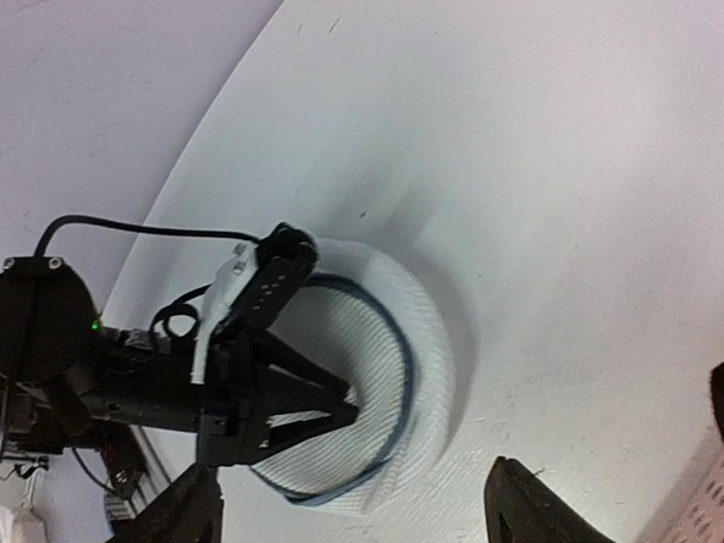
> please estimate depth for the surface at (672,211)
20.2cm
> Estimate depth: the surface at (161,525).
6.3cm
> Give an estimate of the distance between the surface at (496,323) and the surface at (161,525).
22.0cm
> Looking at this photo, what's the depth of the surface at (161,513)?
6.7cm
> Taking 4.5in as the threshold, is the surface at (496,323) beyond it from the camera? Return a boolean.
True
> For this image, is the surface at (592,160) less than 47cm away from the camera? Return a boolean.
True
